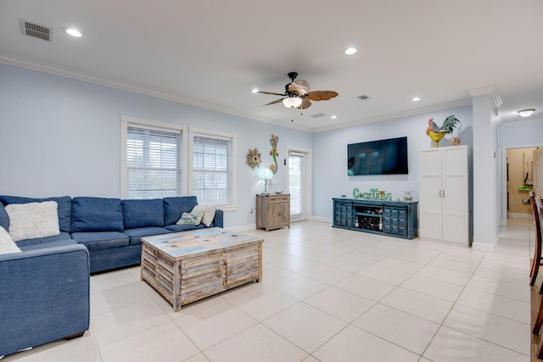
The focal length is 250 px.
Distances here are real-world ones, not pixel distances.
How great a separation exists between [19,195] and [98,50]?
2197 millimetres

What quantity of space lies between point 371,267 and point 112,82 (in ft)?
16.0

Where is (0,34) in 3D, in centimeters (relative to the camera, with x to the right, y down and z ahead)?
(-303, -164, 284)

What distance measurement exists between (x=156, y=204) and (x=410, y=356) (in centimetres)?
388

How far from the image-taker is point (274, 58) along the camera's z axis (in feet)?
10.9

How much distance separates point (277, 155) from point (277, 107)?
4.99ft

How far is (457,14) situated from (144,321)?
13.1ft

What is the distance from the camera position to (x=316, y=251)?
14.2 feet

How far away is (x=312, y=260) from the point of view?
382cm

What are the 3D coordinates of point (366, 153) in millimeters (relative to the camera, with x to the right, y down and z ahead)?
(2411, -686, 6414)

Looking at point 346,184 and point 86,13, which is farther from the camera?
point 346,184

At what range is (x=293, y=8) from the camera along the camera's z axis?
236 centimetres

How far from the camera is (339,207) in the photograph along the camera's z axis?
6434 mm

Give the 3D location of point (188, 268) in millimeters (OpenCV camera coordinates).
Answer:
(-785, 829, 2410)

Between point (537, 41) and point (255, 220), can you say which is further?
point (255, 220)

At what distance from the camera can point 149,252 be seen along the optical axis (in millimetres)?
2873

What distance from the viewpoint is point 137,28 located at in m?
2.71

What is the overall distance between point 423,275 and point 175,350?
2969mm

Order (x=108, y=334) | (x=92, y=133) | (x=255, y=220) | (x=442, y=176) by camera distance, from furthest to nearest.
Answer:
(x=255, y=220) → (x=442, y=176) → (x=92, y=133) → (x=108, y=334)

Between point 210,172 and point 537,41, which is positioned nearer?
point 537,41

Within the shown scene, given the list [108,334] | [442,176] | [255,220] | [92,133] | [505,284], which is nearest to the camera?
[108,334]

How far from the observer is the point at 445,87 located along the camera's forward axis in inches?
169

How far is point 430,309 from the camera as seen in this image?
2.37 m
